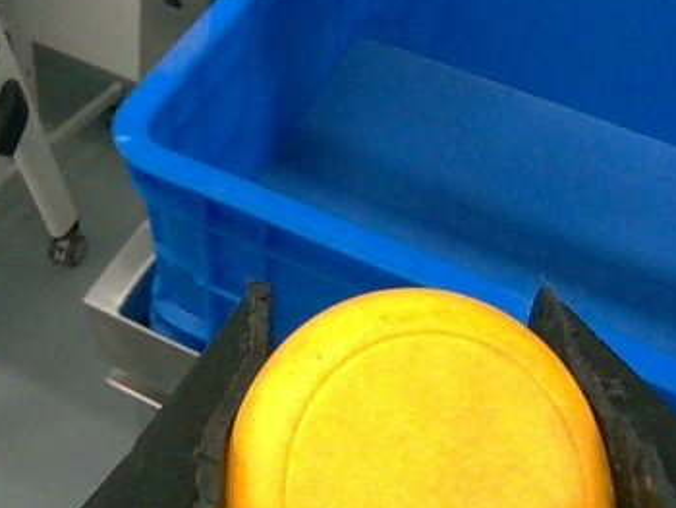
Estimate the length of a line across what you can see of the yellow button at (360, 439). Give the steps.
Real size ≈ 3.5 cm
Edges: (230, 439), (601, 439)
Apparent size = 601 − 230 = 371 px
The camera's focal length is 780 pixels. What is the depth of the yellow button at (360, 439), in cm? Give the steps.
Distance = focal length × real size / apparent size = 780 × 3.5 / 371 = 7.4 cm
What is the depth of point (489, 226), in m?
0.522
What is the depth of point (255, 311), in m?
0.088
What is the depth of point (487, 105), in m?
0.592
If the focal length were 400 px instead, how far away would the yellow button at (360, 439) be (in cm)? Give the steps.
Distance = focal length × real size / apparent size = 400 × 3.5 / 371 = 3.8 cm
